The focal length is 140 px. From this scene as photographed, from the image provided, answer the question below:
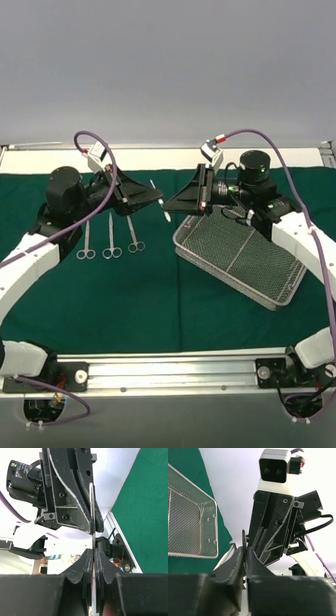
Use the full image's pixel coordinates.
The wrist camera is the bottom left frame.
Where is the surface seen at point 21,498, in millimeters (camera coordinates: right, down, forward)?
(-118, -64, 267)

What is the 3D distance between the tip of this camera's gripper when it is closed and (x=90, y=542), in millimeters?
411

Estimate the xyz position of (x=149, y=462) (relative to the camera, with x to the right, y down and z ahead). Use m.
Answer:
(0.261, -0.275, 0.524)

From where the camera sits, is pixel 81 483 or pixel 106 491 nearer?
pixel 81 483

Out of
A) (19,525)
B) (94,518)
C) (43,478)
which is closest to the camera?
(94,518)

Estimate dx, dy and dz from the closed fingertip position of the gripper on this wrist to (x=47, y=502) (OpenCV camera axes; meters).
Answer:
(-0.060, -0.061, 0.053)

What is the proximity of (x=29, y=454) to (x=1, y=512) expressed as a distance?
0.352m

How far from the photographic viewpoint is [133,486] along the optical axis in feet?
1.981

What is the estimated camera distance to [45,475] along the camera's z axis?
0.598 feet

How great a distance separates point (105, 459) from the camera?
2.094 ft

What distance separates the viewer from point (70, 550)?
54.0 centimetres

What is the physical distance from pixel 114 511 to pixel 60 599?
29.33 inches

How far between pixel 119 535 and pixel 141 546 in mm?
161

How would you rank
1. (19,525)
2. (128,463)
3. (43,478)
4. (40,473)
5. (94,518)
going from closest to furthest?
(94,518) → (43,478) → (40,473) → (19,525) → (128,463)

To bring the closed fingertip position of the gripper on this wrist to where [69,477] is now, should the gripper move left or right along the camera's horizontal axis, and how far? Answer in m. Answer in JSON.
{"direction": "left", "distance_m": 0.025}

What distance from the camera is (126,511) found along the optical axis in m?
0.630

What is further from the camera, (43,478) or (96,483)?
(96,483)

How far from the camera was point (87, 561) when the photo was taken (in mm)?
102

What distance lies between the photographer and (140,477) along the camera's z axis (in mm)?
568

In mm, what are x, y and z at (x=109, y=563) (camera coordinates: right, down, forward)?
(18, 22, 95)

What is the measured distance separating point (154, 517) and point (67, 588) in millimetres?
490

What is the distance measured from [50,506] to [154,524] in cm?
38.2

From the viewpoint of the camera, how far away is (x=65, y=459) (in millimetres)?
166

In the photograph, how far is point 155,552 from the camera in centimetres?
43.2

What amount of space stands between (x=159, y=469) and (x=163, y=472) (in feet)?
0.080

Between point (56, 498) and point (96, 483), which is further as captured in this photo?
point (96, 483)

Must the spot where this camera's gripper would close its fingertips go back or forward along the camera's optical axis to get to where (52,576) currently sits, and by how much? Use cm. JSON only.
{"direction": "back", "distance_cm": 11.3}
